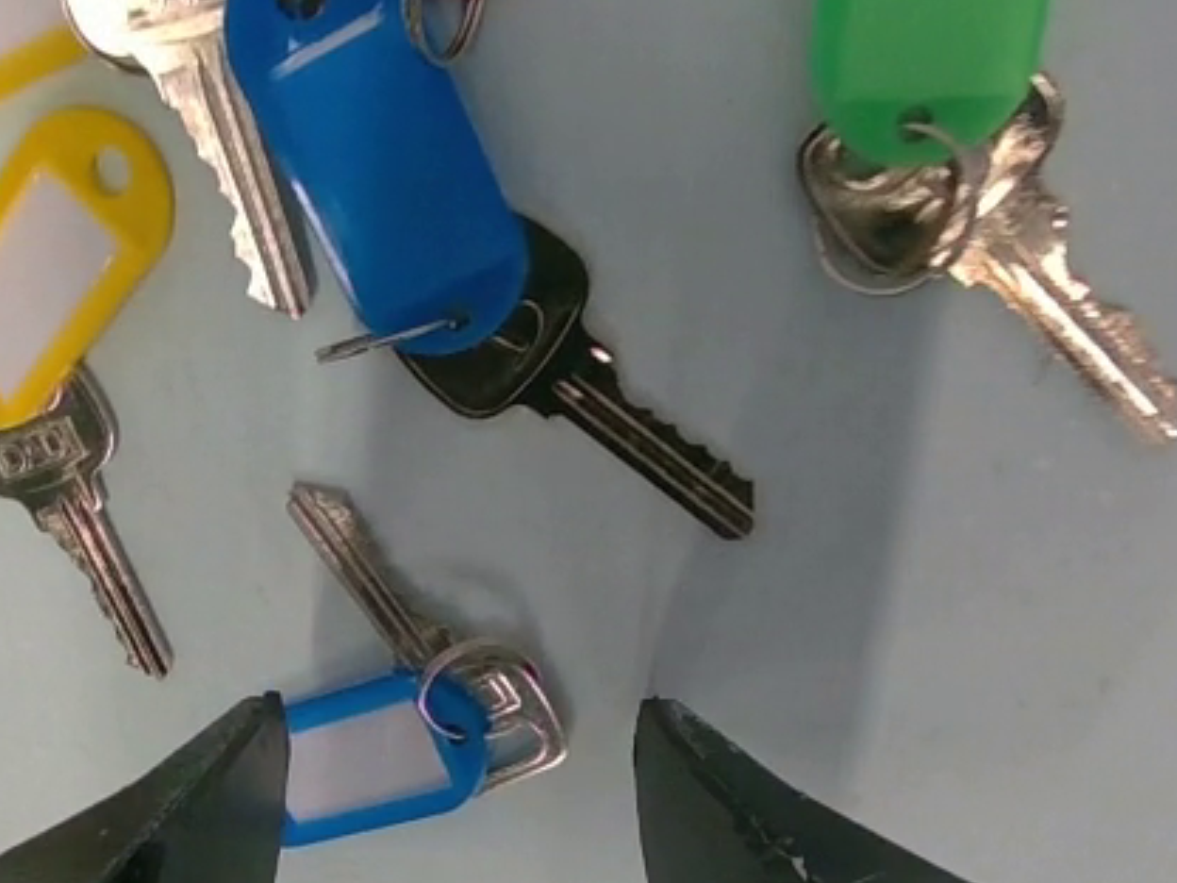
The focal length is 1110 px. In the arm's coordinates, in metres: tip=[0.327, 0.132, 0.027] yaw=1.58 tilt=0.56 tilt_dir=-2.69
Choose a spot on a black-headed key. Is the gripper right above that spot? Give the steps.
Black-headed key: at (547, 366)
Where the gripper would land: (476, 688)
Offset right in the picture ≈ 0.009 m
Offset up in the picture ≈ 0.046 m
Picture right, in the arm's axes = (cos(yaw), sin(yaw)) = (cos(1.58), sin(1.58)) = (-0.009, 1.000)
Picture up, in the arm's axes = (-sin(yaw), cos(yaw)) = (-1.000, -0.009)
Move = offset right * picture right + offset up * picture up = 0.009 * (-0.009, 1.000) + 0.046 * (-1.000, -0.009) = (-0.046, 0.009) m
Goal = tip + move = (0.327, 0.132) + (-0.046, 0.009) = (0.281, 0.141) m
Distance to move = sqrt((-0.046)^2 + 0.009^2) = 0.047 m
Lined up (within 0.02 m)? 0.047 >= 0.02, so no
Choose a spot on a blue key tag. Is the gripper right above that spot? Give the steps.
Blue key tag: at (372, 134)
Where the gripper would land: (476, 688)
Offset right in the picture ≈ -0.009 m
Offset up in the picture ≈ 0.073 m
Picture right, in the arm's axes = (cos(yaw), sin(yaw)) = (cos(1.58), sin(1.58)) = (-0.009, 1.000)
Picture up, in the arm's axes = (-sin(yaw), cos(yaw)) = (-1.000, -0.009)
Move = offset right * picture right + offset up * picture up = -0.009 * (-0.009, 1.000) + 0.073 * (-1.000, -0.009) = (-0.073, -0.010) m
Goal = tip + move = (0.327, 0.132) + (-0.073, -0.010) = (0.254, 0.122) m
Distance to move = sqrt((-0.073)^2 + (-0.010)^2) = 0.074 m
Lined up (within 0.02 m)? 0.074 >= 0.02, so no
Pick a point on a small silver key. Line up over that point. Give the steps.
Small silver key: at (43, 465)
Where the gripper would land: (476, 688)
Offset right in the picture ≈ -0.065 m
Offset up in the picture ≈ 0.029 m
Picture right, in the arm's axes = (cos(yaw), sin(yaw)) = (cos(1.58), sin(1.58)) = (-0.009, 1.000)
Picture up, in the arm's axes = (-sin(yaw), cos(yaw)) = (-1.000, -0.009)
Move = offset right * picture right + offset up * picture up = -0.065 * (-0.009, 1.000) + 0.029 * (-1.000, -0.009) = (-0.028, -0.065) m
Goal = tip + move = (0.327, 0.132) + (-0.028, -0.065) = (0.299, 0.067) m
Distance to move = sqrt((-0.028)^2 + (-0.065)^2) = 0.071 m
Lined up already (within 0.02 m)? 0.071 >= 0.02, so no
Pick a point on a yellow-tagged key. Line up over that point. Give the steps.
Yellow-tagged key: at (69, 230)
Where the gripper would land: (476, 688)
Offset right in the picture ≈ -0.053 m
Offset up in the picture ≈ 0.061 m
Picture right, in the arm's axes = (cos(yaw), sin(yaw)) = (cos(1.58), sin(1.58)) = (-0.009, 1.000)
Picture up, in the arm's axes = (-sin(yaw), cos(yaw)) = (-1.000, -0.009)
Move = offset right * picture right + offset up * picture up = -0.053 * (-0.009, 1.000) + 0.061 * (-1.000, -0.009) = (-0.061, -0.054) m
Goal = tip + move = (0.327, 0.132) + (-0.061, -0.054) = (0.266, 0.078) m
Distance to move = sqrt((-0.061)^2 + (-0.054)^2) = 0.081 m
Lined up already (within 0.02 m)? 0.081 >= 0.02, so no
